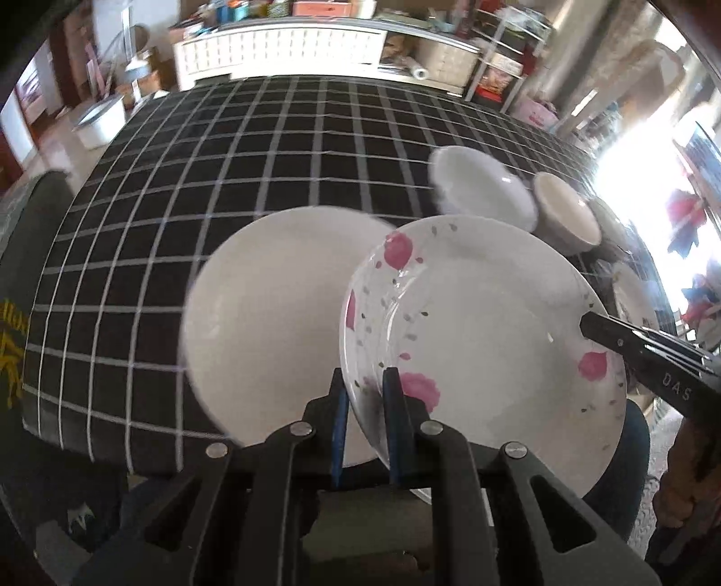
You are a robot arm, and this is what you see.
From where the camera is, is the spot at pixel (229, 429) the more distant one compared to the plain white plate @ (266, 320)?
No.

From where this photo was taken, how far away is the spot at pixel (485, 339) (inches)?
6.2 in.

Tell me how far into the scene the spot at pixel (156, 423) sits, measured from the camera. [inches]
5.7 in.

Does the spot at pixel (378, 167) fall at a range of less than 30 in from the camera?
Yes.

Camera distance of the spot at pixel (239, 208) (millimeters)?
230 mm.

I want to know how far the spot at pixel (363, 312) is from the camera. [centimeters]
13.7 cm.

